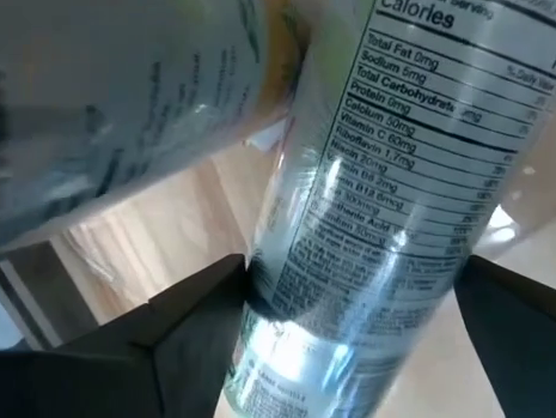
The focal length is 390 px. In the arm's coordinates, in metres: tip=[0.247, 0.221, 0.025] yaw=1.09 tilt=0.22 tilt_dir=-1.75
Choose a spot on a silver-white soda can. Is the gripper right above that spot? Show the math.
Silver-white soda can: pixel (416, 167)
Going straight down, the gripper lands at: (357, 273)
Gap right in the picture: about 0.012 m
Gap up in the picture: about 0.039 m
Picture right, in the arm's axes = (cos(yaw), sin(yaw)) = (cos(1.09), sin(1.09)) = (0.462, 0.887)
Picture up, in the arm's axes = (-sin(yaw), cos(yaw)) = (-0.887, 0.462)
Move = gap right * picture right + gap up * picture up = 0.012 * (0.462, 0.887) + 0.039 * (-0.887, 0.462) = (-0.029, 0.029) m
Target = tip + move = (0.247, 0.221) + (-0.029, 0.029) = (0.218, 0.250) m
Distance to move = sqrt((-0.029)^2 + 0.029^2) = 0.041 m
Lined up (within 0.02 m)? 0.041 >= 0.02, so no
